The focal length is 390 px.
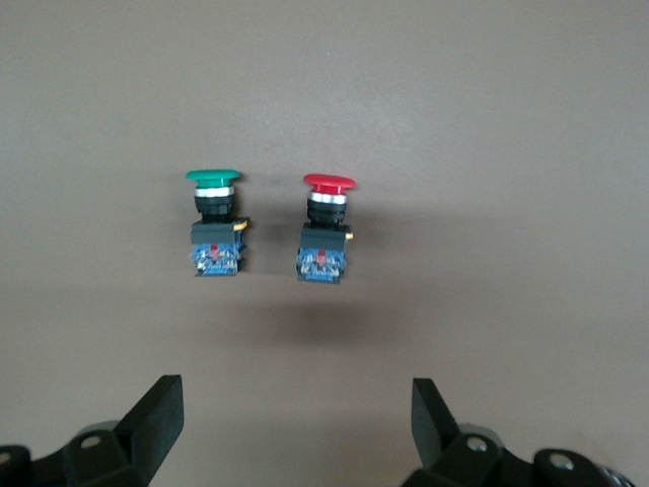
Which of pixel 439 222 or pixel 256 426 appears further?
pixel 256 426

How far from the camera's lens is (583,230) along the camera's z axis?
0.306 m

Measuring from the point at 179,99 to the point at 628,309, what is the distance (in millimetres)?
394

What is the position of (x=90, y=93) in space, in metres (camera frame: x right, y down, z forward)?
(-0.182, -0.116, 0.299)

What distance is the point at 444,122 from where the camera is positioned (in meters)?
0.295

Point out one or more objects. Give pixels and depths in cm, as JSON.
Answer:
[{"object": "green button", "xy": [215, 221], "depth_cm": 29.0}, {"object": "red button", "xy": [327, 227], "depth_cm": 29.2}]

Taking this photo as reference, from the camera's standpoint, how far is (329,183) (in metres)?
0.277

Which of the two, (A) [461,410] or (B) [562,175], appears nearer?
(B) [562,175]

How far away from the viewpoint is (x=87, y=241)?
1.052 ft

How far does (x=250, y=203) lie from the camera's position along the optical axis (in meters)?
0.311

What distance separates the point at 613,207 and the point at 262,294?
0.937 feet

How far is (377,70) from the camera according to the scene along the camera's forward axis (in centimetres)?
29.0

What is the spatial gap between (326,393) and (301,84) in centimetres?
25.3

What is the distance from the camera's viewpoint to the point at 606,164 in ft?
0.973

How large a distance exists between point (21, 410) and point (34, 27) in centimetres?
32.2

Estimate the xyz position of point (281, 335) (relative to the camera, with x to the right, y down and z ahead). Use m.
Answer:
(-0.038, 0.076, 0.330)

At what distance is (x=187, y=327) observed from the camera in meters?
0.332

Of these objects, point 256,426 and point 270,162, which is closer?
point 270,162
